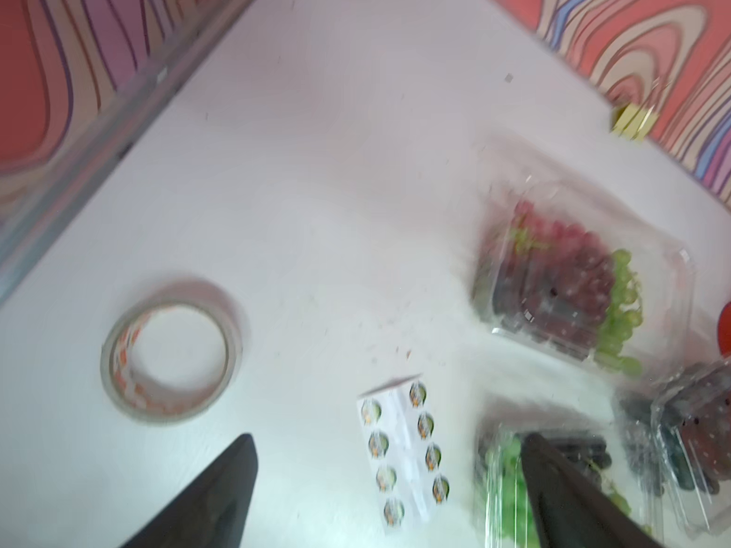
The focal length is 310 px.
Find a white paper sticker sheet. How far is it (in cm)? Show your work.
Location: (404, 452)
Opposite edges: (369, 461), (438, 445)
Apparent span = sqrt((438 - 369)^2 + (461 - 445)^2) = 71 px
Actual span: about 6.8 cm
Depth = focal length * actual span / apparent span = 310 * 6.8 / 71 = 29.7 cm
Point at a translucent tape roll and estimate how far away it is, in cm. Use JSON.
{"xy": [124, 358], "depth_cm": 24.8}
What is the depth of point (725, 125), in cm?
41.8
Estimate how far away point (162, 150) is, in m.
0.28
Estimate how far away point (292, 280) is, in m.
0.30
